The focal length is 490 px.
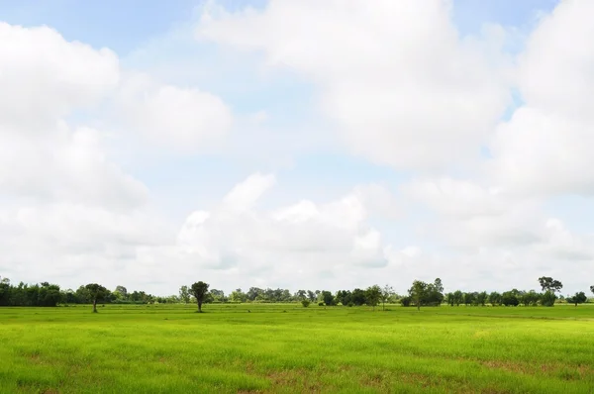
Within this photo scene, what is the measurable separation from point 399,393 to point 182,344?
52.5ft

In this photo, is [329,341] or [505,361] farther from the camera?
[329,341]

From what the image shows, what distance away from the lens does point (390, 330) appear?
42.9 m

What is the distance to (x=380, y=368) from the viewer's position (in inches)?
831

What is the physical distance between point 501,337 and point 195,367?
78.3 ft

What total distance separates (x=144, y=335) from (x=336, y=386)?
21198 millimetres

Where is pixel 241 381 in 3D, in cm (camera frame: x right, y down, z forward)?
(-203, 670, 1781)

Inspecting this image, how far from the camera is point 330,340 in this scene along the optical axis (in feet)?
105

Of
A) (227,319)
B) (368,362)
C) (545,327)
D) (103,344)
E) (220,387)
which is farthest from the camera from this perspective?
(227,319)

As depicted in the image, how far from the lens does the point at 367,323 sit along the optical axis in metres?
56.6

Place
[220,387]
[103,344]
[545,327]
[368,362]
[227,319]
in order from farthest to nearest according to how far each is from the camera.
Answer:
[227,319] > [545,327] > [103,344] > [368,362] > [220,387]

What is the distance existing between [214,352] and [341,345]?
25.4 feet

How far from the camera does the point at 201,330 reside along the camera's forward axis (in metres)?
39.5

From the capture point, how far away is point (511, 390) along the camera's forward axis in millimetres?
17125

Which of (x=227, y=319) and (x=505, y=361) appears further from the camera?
(x=227, y=319)

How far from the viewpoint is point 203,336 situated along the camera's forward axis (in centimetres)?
3425

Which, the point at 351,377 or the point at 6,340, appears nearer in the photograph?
the point at 351,377

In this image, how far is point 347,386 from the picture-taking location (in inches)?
678

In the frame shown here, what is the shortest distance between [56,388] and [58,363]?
225 inches

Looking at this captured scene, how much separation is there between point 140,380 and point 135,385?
0.74 meters

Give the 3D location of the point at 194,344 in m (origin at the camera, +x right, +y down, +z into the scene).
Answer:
(-5.90, 8.53, 28.30)

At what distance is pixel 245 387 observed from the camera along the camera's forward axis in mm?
17328

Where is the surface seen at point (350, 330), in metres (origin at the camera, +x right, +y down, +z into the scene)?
(4.67, 11.52, 42.47)
